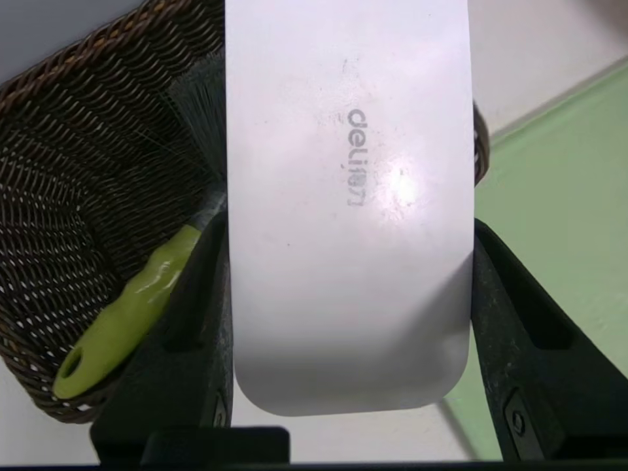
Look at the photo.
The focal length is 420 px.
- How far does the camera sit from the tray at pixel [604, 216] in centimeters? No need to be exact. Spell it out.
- thirty-one centimetres
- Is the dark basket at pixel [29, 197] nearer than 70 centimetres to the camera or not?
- yes
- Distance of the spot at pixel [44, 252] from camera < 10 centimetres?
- no
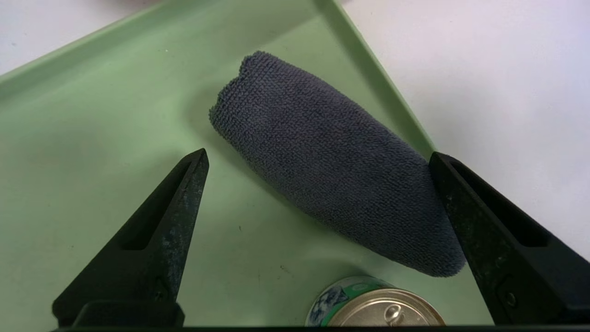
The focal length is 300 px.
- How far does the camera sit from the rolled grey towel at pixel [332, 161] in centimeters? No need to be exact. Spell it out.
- twelve centimetres
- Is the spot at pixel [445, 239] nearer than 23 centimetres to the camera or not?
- yes
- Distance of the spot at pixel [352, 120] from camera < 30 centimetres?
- yes
